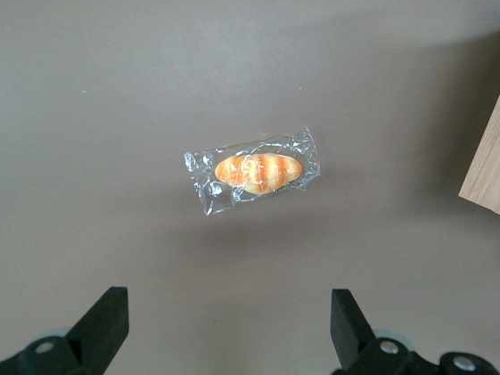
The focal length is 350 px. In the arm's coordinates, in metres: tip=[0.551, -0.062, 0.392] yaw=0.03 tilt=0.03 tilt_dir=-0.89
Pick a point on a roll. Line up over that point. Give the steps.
Roll: pixel (255, 170)
Going straight down, the gripper lands at: (238, 155)
Offset right in the picture ≈ 0.024 m
Offset up in the picture ≈ -0.020 m
Picture right, in the arm's axes = (cos(yaw), sin(yaw)) = (cos(0.03), sin(0.03)) = (1.000, 0.030)
Picture up, in the arm's axes = (-sin(yaw), cos(yaw)) = (-0.030, 1.000)
Move = offset right × picture right + offset up × picture up = 0.024 × (1.000, 0.030) + (-0.020) × (-0.030, 1.000) = (0.025, -0.019) m
New position = tip + move = (0.551, -0.062) + (0.025, -0.019) = (0.576, -0.081) m
Length of the move = √(0.025² + (-0.019)²) = 0.031 m
Lined up before the move (within 0.02 m)? 0.031 ≥ 0.02, so no
